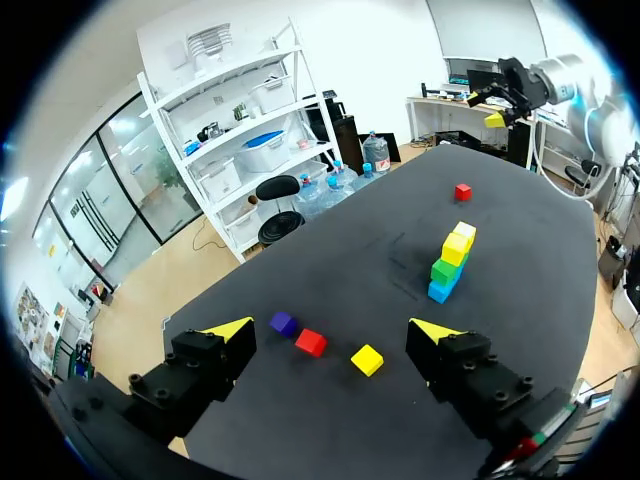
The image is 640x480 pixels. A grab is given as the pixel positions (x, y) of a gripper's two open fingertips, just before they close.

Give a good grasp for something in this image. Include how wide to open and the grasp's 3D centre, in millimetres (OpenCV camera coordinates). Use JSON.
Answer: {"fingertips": [[438, 249], [468, 265]], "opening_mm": 55, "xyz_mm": [182, 18, 273]}

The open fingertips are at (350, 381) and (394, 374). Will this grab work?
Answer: No

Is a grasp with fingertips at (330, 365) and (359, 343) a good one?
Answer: No

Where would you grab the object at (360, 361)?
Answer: [[354, 375], [381, 349]]

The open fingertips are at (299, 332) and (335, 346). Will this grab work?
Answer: Yes

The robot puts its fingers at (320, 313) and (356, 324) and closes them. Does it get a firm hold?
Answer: No

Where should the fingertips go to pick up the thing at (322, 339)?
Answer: [[307, 361], [319, 330]]

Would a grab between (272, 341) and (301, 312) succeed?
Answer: Yes

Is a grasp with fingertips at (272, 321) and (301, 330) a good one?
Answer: Yes

